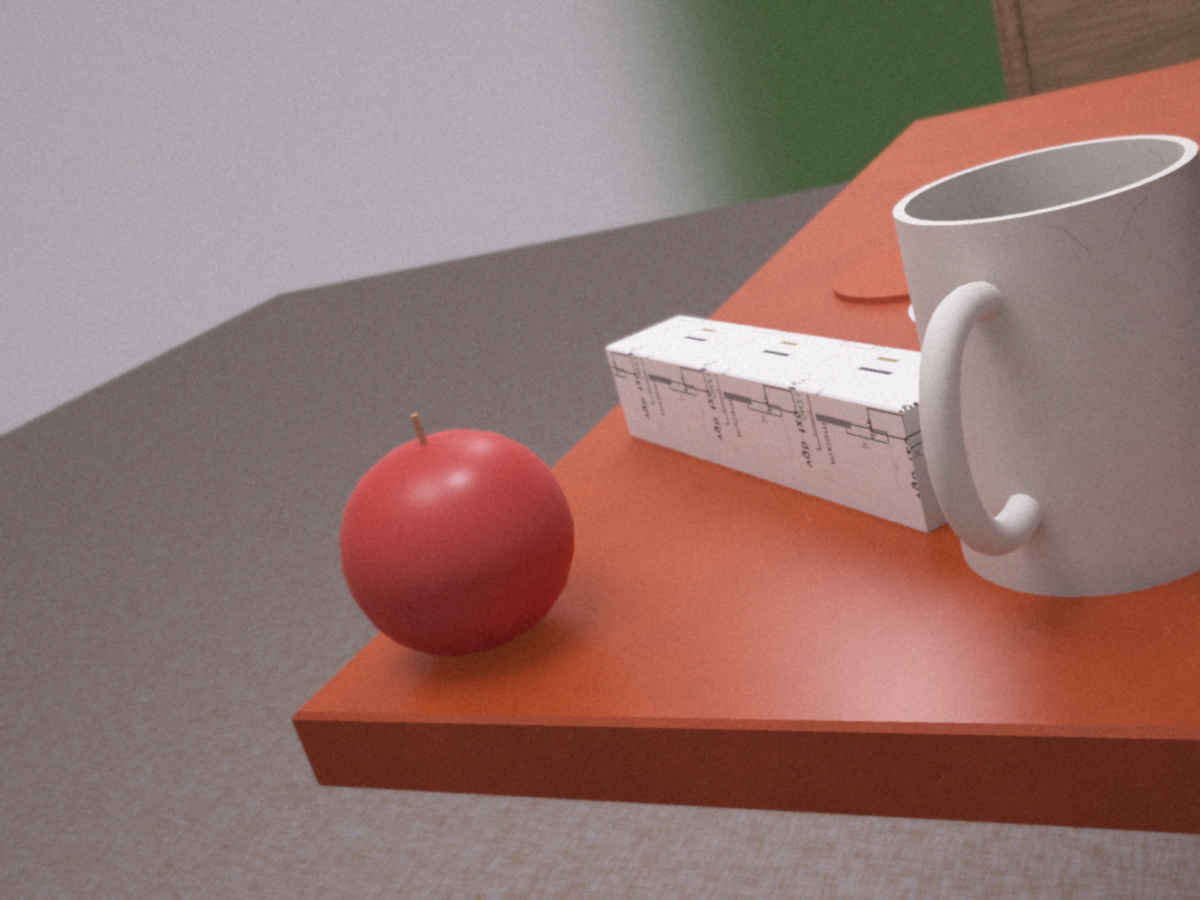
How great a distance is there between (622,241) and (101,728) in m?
3.401

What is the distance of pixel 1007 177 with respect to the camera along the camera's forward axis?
381mm

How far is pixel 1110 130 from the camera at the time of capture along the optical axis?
0.899 meters

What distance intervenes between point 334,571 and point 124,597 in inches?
22.42

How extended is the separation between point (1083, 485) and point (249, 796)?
1.778 meters

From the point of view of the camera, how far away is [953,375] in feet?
1.013

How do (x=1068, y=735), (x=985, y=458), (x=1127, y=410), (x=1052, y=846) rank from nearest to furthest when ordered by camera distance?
1. (x=1068, y=735)
2. (x=1127, y=410)
3. (x=985, y=458)
4. (x=1052, y=846)

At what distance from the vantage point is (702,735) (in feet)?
1.133

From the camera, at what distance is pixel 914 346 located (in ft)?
1.914

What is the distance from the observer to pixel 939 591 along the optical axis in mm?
373

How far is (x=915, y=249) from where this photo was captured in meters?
0.342

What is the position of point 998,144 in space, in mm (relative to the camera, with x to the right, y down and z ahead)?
(301, -231, 965)

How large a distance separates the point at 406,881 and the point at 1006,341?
1441 mm

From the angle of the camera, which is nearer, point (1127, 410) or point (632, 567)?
point (1127, 410)

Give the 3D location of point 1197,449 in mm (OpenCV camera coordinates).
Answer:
(157, 0, 335)

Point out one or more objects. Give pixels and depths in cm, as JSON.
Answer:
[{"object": "mug", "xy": [1063, 362], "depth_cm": 32.4}]

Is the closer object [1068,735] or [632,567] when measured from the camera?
[1068,735]

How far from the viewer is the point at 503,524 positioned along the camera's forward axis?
0.385 metres
